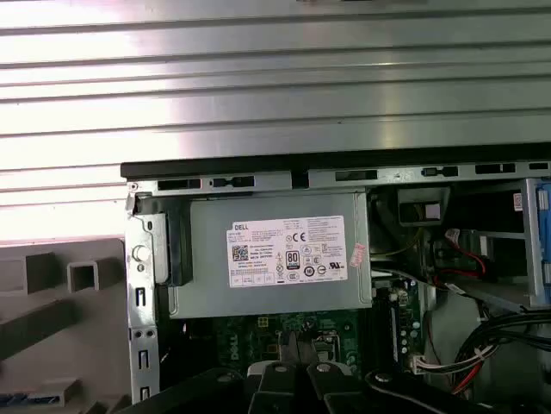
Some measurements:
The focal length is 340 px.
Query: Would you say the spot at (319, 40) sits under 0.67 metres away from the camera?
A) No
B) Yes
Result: B) Yes
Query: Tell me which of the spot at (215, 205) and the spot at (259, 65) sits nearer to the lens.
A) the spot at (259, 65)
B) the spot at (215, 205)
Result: B) the spot at (215, 205)
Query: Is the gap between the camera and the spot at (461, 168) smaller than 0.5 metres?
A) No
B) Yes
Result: B) Yes
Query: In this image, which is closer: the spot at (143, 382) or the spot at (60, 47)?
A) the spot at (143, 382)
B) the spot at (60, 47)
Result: A) the spot at (143, 382)
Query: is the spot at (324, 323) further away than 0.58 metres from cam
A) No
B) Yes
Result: A) No
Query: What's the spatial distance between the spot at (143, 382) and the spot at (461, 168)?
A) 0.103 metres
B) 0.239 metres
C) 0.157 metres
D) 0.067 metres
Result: B) 0.239 metres
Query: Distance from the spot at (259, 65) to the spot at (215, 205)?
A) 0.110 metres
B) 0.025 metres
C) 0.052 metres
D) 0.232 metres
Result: D) 0.232 metres
